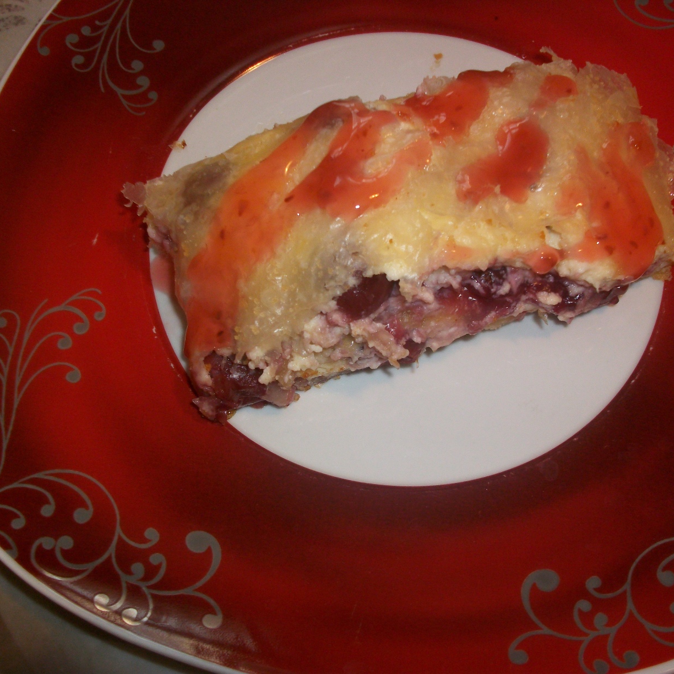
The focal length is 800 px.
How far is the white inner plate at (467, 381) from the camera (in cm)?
24.6
